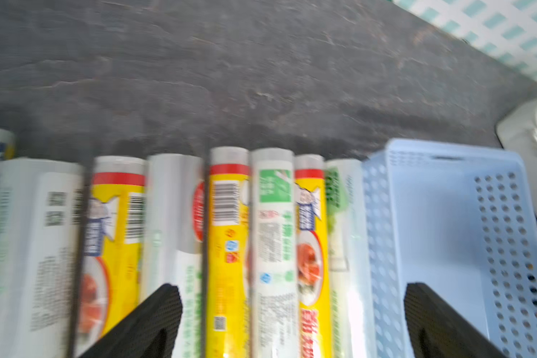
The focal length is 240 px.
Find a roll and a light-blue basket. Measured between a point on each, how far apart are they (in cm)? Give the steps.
Roll: pixel (274, 259), depth ≈ 23.1 cm
Light-blue basket: pixel (452, 225), depth ≈ 37.8 cm
Difference across the image ≈ 27.0 cm
Depth difference = 37.8 − 23.1 = 14.7 cm
Straight-line distance = √(difference across the image² + depth difference²) = √(27.0² + 14.7²) = 30.7 cm
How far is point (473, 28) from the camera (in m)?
0.495
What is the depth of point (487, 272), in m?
0.373
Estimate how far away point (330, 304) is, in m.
0.260
